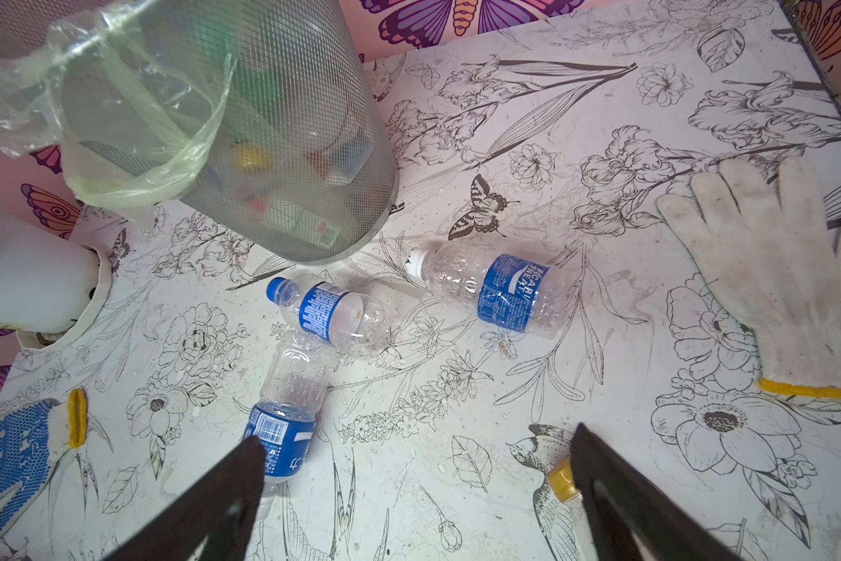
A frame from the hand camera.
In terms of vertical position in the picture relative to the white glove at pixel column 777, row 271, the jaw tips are further down.
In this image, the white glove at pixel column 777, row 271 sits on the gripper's right.
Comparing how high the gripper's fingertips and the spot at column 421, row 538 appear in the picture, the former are higher.
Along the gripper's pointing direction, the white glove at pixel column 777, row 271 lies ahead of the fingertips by 19 centimeters.
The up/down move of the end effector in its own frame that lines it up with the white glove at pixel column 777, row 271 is 4 centimeters down.
